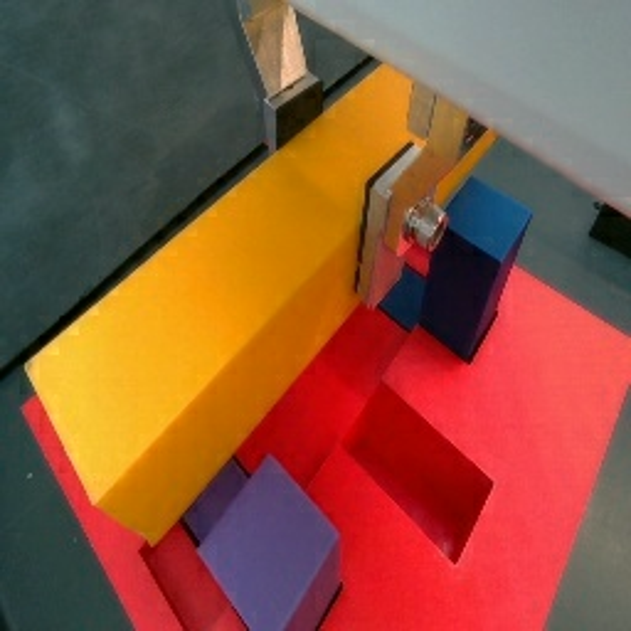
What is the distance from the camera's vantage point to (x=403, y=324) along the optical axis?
22.3 cm

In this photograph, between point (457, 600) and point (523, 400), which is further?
point (523, 400)

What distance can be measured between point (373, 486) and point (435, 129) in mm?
118

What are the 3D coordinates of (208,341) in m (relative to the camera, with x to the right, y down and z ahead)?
(-0.025, 0.004, 0.096)

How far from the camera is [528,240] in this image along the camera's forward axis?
1.008 feet

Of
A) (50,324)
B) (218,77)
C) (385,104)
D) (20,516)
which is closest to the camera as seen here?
(385,104)

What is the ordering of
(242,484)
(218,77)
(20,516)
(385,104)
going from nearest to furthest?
(385,104) → (242,484) → (20,516) → (218,77)

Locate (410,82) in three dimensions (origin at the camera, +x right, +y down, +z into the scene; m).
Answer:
(0.040, -0.069, 0.151)

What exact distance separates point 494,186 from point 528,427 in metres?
0.215

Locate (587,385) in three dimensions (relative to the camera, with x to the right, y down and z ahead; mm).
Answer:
(137, 25, 187)

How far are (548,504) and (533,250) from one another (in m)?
0.187

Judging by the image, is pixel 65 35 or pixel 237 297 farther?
pixel 65 35

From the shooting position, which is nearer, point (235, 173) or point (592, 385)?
point (592, 385)

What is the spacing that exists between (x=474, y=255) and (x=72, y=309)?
29.1 cm

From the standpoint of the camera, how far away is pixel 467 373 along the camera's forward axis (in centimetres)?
19.5

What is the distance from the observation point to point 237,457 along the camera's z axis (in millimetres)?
193

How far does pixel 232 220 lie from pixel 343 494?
4.14 inches

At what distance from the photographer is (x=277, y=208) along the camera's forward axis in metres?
0.117

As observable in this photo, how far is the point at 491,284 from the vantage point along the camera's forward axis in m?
0.163

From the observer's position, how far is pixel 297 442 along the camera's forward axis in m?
0.194

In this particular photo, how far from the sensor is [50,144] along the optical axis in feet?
0.948

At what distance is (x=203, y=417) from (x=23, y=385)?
252 mm

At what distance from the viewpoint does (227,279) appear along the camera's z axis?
0.104m
